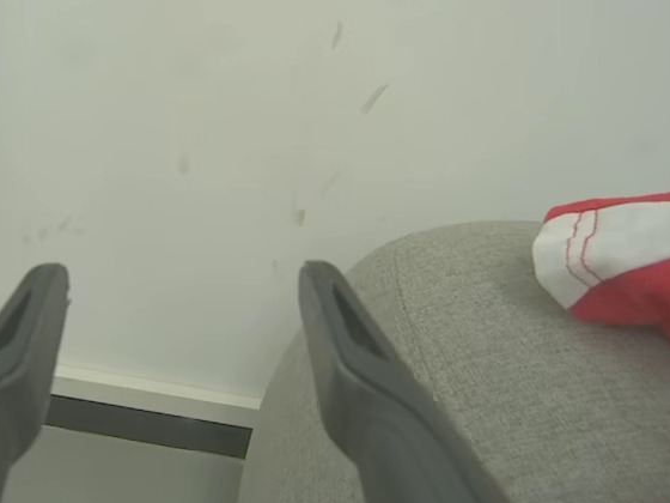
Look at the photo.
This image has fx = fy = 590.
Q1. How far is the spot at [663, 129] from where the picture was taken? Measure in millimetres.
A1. 424

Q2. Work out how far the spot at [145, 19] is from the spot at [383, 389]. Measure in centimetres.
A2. 35.1

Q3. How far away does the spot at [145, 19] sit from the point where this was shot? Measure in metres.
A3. 0.364

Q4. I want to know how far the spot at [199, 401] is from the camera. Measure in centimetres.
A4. 49.5

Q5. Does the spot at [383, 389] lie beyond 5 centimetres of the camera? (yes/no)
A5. Yes.

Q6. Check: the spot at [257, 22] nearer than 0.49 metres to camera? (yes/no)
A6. Yes.

